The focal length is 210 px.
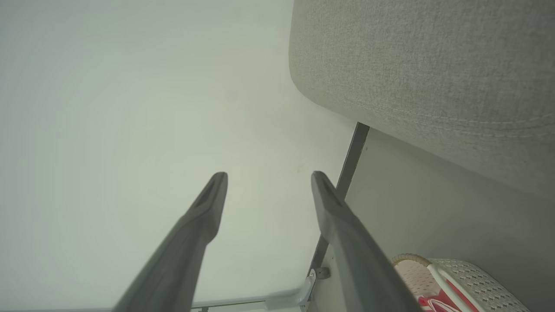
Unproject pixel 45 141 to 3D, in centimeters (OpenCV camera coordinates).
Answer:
(-53.8, -7.3, 46.7)

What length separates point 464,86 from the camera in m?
0.129

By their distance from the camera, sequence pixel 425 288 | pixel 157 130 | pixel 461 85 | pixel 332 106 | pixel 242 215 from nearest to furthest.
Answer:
pixel 461 85 < pixel 332 106 < pixel 425 288 < pixel 157 130 < pixel 242 215

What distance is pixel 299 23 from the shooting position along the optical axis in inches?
13.68

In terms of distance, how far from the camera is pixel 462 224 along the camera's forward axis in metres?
0.391

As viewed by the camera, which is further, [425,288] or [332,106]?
[425,288]

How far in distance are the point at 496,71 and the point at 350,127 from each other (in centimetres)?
57.4

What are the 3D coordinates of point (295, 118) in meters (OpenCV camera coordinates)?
(0.049, -0.154, 0.608)

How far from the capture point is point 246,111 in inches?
22.21

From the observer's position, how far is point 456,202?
0.405 m

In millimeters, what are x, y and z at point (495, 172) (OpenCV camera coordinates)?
(158, 0, 148)

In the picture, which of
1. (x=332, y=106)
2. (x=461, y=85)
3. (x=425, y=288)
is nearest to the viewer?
(x=461, y=85)

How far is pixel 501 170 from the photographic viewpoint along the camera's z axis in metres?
0.141

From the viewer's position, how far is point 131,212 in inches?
23.89

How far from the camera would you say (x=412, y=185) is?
20.08 inches

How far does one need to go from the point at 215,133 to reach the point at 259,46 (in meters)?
0.241

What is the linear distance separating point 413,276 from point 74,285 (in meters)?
0.995

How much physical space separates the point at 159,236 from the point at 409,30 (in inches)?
29.62

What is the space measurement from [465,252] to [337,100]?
376 mm

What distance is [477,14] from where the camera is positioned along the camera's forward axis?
0.363 ft

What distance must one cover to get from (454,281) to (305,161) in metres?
0.462

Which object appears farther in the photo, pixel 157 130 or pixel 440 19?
pixel 157 130

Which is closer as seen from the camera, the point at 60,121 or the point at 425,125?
the point at 425,125
